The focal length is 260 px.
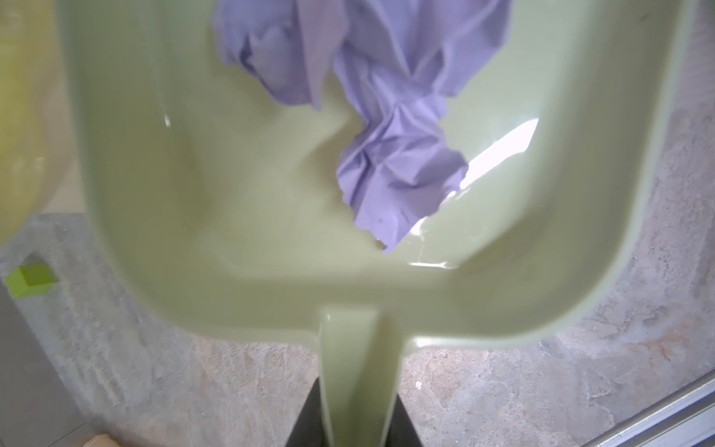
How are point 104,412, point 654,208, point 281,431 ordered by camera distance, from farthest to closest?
point 104,412 > point 281,431 > point 654,208

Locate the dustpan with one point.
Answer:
(229, 234)

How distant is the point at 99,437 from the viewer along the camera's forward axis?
1.006 feet

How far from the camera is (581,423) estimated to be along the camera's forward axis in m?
0.25

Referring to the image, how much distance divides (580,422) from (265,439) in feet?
1.11

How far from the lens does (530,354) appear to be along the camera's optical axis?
25.9 cm

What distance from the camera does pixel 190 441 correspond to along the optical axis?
12.22 inches

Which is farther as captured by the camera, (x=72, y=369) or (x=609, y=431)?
(x=72, y=369)

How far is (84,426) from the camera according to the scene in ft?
1.09

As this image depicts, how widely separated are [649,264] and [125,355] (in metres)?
0.60

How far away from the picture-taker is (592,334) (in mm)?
253

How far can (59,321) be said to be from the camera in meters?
0.34

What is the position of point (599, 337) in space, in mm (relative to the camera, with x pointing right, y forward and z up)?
(232, 252, -103)

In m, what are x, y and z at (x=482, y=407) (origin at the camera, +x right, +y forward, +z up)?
(0.130, 0.264, -0.180)

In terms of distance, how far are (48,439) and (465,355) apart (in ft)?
1.86

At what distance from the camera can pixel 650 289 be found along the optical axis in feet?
0.81

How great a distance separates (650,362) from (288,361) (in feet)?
1.19

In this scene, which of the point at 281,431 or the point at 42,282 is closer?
the point at 281,431
